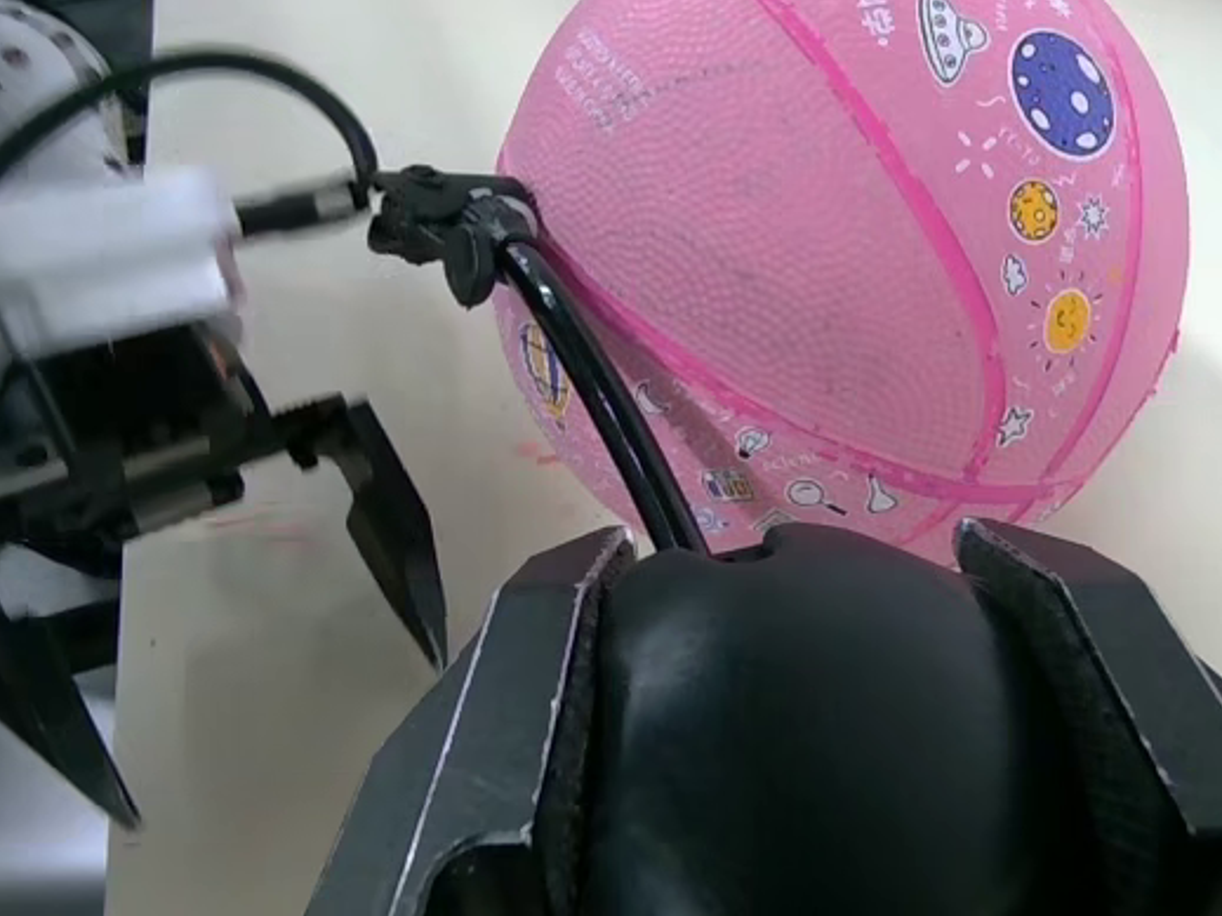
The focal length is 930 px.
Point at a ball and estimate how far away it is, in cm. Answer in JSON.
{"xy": [860, 187], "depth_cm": 17.4}
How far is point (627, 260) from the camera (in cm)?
18.4
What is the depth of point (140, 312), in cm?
17.7
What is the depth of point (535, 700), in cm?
6.6
